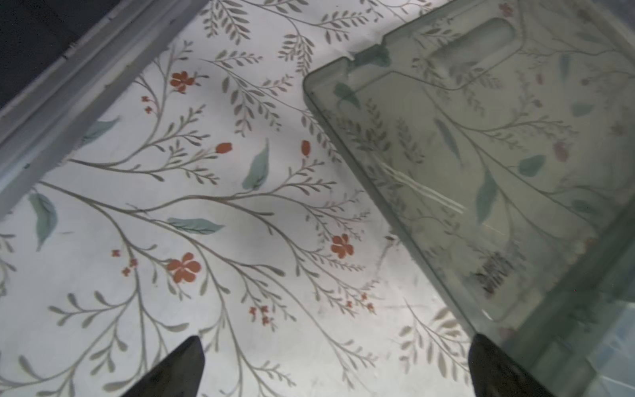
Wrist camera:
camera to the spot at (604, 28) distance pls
24.6 cm

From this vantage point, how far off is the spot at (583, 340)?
12.9 cm

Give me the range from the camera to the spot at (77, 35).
20.9 cm

